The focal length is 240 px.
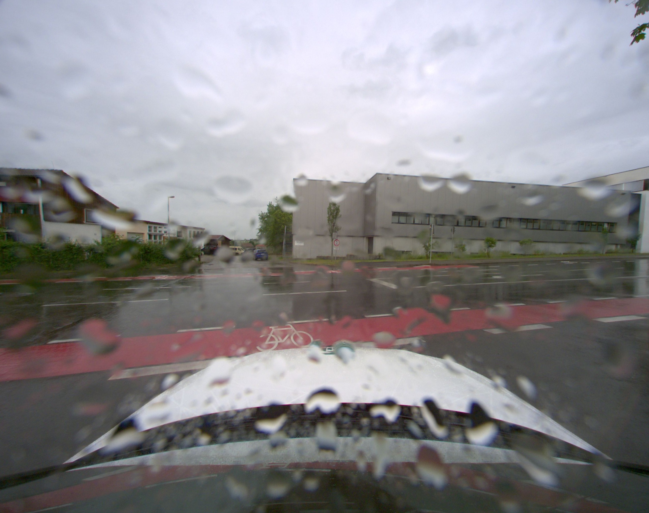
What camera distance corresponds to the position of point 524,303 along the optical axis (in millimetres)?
7055

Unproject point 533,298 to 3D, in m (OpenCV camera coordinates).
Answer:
(6.51, 1.38, 7.74)

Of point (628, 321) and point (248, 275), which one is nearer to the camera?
point (628, 321)

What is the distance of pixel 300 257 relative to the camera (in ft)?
111

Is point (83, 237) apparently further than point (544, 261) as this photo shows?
Yes

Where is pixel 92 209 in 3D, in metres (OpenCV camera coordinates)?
(-24.95, -4.79, 25.65)

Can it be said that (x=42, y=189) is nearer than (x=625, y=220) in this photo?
Yes

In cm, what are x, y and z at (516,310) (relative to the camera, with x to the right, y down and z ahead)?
(492, 143, 638)

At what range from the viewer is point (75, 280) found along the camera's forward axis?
15979 millimetres

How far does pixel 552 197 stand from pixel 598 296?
33.0 m

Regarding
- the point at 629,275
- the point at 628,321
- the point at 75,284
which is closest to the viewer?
the point at 628,321

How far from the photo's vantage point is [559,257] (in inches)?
977

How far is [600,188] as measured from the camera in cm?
3318

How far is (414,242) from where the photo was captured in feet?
99.9

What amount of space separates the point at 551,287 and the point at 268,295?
11.2 metres

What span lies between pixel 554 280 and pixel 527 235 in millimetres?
26168

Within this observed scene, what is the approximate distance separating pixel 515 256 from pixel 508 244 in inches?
284

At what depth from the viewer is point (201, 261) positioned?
2655 centimetres

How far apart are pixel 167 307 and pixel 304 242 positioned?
27.3 m

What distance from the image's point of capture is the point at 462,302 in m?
7.15

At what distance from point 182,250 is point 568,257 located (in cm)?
3853

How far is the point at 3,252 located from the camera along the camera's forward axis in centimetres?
1436

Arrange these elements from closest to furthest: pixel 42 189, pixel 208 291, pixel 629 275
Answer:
pixel 208 291 → pixel 629 275 → pixel 42 189
